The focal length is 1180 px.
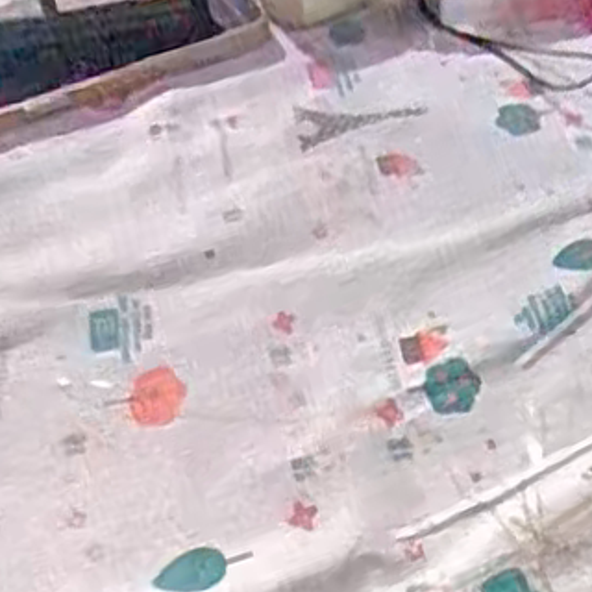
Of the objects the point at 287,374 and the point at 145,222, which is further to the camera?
the point at 145,222

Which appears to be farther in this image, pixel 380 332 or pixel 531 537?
pixel 380 332

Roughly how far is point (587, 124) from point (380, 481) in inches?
7.13

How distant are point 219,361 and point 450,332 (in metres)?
0.07

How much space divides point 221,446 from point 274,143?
143 millimetres

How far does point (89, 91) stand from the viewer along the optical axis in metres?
0.47

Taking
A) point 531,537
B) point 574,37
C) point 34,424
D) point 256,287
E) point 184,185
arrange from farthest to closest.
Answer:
point 574,37 → point 184,185 → point 256,287 → point 34,424 → point 531,537

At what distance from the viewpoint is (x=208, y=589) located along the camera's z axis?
31.3cm

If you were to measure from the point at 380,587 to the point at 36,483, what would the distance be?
10.3 centimetres

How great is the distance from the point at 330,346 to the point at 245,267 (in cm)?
4.8

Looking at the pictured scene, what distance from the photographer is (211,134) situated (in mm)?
459

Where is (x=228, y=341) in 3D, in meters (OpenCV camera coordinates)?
(-0.021, 0.014, 0.377)

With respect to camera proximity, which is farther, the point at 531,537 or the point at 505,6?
the point at 505,6

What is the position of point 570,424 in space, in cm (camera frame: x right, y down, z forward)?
(8.0, 3.8, 34.0)

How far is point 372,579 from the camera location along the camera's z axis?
1.021 feet

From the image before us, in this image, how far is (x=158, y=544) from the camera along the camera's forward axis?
0.33 metres

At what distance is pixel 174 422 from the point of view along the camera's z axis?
0.36 m

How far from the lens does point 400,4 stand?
0.51 m

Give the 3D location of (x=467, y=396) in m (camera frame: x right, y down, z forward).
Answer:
(0.052, 0.030, 0.353)

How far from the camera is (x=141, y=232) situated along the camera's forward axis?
0.41 metres

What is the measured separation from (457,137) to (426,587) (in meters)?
0.20

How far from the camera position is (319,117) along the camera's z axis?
0.46 meters

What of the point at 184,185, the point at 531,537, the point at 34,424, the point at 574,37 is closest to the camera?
the point at 531,537
